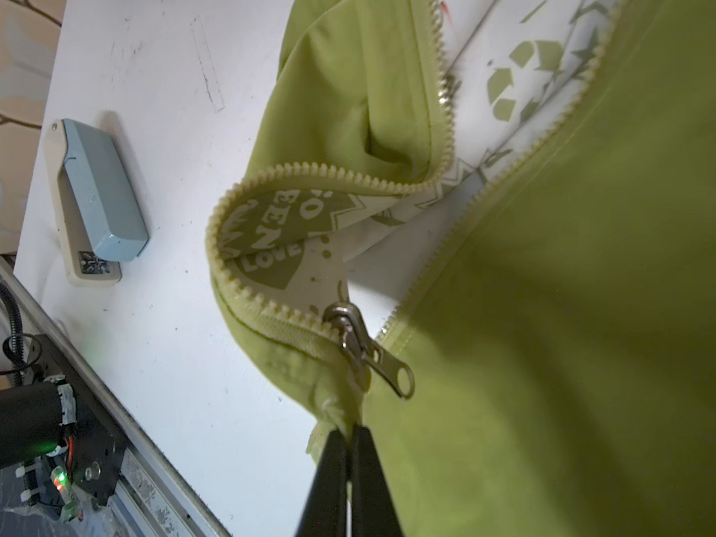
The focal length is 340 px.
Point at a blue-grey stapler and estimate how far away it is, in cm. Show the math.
Position in the image: (101, 229)
Edges: (80, 122), (112, 283)
Apparent size = √((112 − 80)² + (283 − 122)²) = 164 px
True size ≈ 14.5 cm
Depth = focal length × true size ÷ apparent size = 340 × 14.5 ÷ 164 = 30.1 cm
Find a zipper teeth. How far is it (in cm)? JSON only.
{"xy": [590, 71], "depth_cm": 12.6}
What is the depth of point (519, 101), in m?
0.136
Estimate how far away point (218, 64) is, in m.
0.268
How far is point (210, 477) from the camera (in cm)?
24.6
